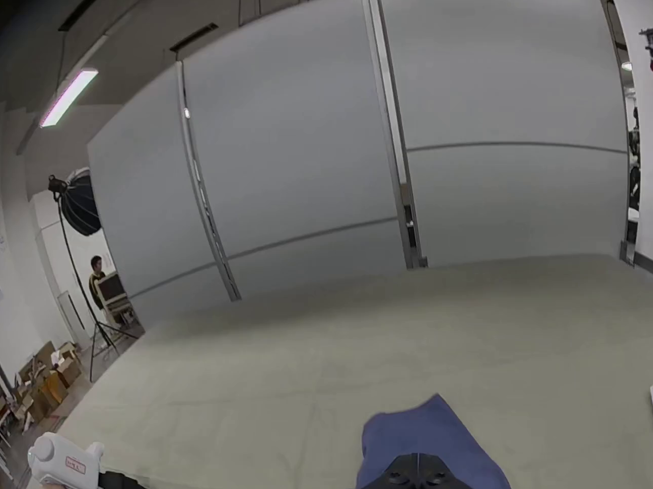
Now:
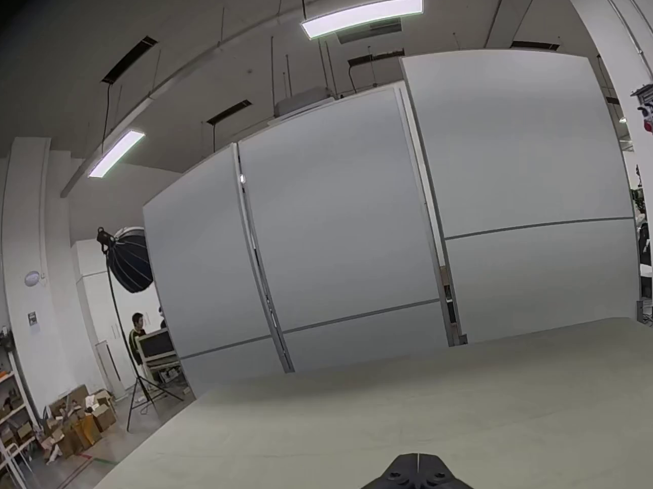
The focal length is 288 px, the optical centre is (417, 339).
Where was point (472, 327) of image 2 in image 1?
[434, 251]
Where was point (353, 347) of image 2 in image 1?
[303, 271]
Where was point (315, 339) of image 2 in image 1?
[261, 265]
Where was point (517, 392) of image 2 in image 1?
[471, 330]
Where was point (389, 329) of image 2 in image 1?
[341, 251]
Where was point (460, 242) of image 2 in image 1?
[424, 155]
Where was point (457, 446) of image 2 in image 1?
[385, 397]
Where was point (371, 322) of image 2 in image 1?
[321, 243]
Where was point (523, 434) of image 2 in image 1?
[471, 387]
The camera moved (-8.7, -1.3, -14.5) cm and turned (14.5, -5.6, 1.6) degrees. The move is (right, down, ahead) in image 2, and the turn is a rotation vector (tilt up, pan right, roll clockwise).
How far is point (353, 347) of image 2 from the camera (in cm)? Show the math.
In image 1: (303, 271)
Lens distortion: too large to triangulate
Estimated depth ≈ 159.1 cm
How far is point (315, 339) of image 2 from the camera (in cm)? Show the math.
In image 1: (261, 265)
Lens distortion: too large to triangulate
Estimated depth ≈ 158.2 cm
